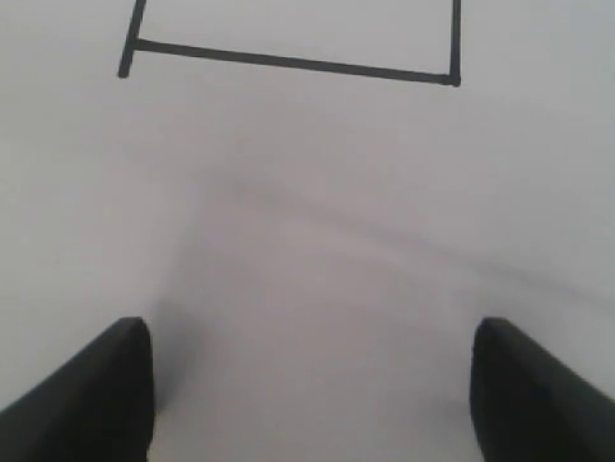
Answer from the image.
pixel 17,418 range from camera	84 mm
pixel 41,276 or pixel 563,407 farther away	pixel 41,276
3D dist pixel 41,276 to pixel 563,407	108 mm
